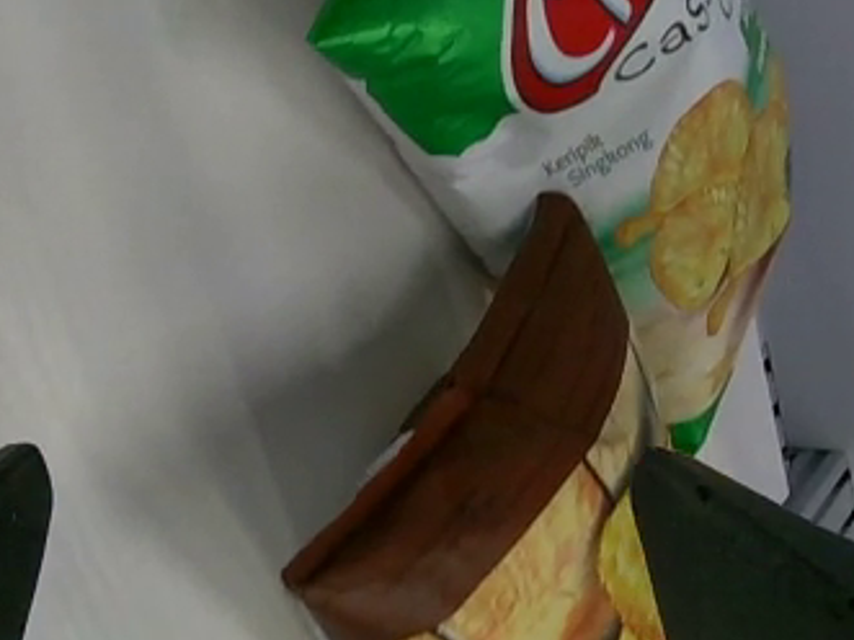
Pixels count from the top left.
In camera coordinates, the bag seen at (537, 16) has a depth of 27.9 cm.
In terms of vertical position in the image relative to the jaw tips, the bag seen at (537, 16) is further up.
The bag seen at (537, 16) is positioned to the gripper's right.
